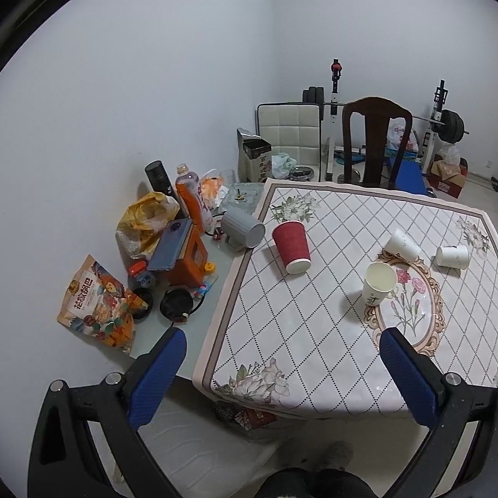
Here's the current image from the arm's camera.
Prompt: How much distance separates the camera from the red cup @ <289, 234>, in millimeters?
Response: 564

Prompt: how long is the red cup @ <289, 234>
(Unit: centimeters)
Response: 13

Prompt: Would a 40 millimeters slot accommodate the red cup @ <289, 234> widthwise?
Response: no

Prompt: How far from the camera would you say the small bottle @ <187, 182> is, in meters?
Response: 0.56

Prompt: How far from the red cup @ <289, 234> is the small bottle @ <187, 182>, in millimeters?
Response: 305

